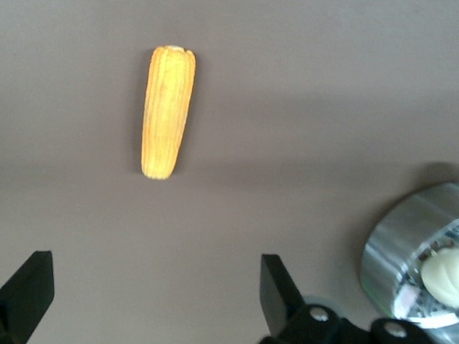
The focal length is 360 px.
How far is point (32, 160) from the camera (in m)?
0.447
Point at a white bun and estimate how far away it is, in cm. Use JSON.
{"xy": [448, 270], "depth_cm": 47.2}
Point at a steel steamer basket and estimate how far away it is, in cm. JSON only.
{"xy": [390, 256], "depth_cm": 44.1}
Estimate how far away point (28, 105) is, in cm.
42.9
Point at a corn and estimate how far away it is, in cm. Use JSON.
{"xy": [169, 112], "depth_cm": 39.2}
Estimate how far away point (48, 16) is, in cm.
40.4
